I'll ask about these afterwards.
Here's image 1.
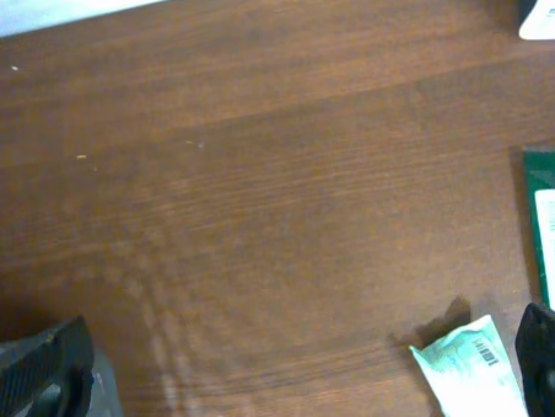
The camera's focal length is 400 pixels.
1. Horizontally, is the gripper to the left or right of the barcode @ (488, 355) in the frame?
left
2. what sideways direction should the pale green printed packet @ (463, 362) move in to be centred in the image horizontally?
left
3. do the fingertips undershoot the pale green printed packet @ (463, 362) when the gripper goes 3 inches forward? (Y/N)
Y
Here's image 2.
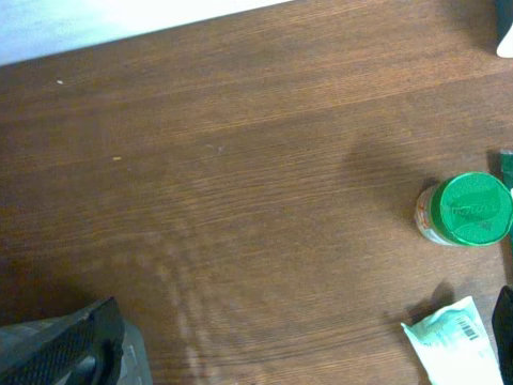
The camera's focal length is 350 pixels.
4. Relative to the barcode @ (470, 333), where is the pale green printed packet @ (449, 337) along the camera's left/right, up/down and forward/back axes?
left 0.8 inches, down 0.2 inches and forward 0.0 inches
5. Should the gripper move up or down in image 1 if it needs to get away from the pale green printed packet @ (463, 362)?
up
